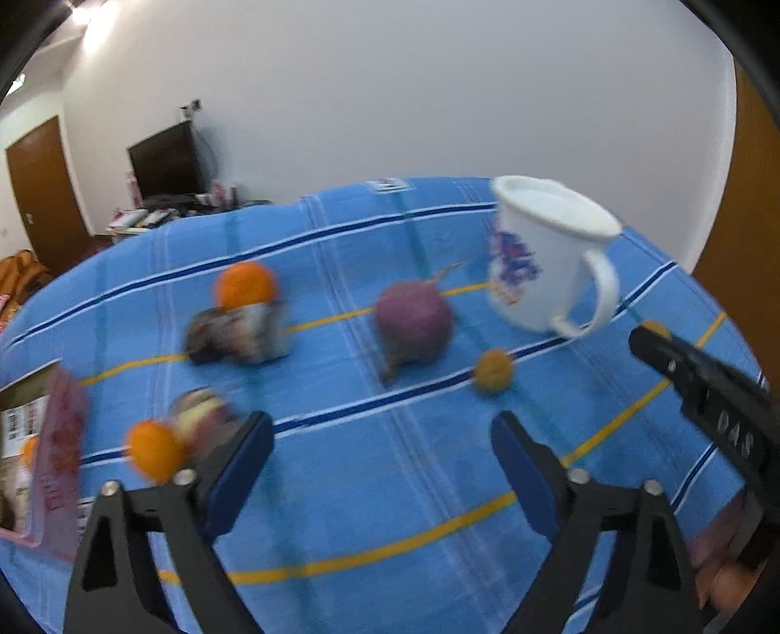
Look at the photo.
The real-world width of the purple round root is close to 4.8 centimeters.
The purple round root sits 16.2 centimeters from the camera.
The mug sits 16.4 centimeters from the camera.
